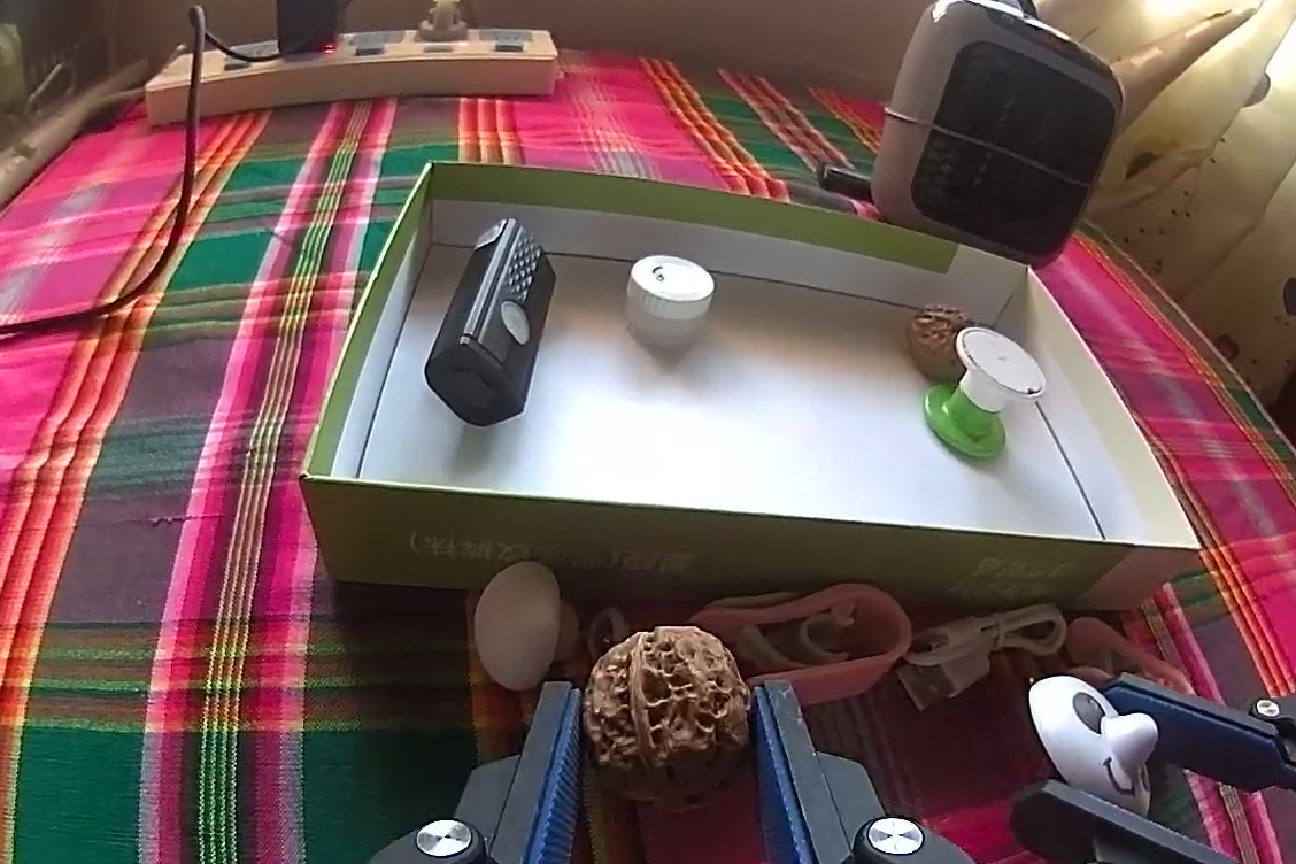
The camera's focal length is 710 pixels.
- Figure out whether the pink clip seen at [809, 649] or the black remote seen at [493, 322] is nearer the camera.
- The pink clip is the nearer one.
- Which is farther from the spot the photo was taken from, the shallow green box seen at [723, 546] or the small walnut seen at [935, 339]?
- The small walnut is deeper.
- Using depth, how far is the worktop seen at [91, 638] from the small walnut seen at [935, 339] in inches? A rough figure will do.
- The distance is about 11 inches.
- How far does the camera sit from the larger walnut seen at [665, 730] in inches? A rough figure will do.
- Somewhere near 4 inches.
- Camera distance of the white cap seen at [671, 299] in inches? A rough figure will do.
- I'd say 8 inches.
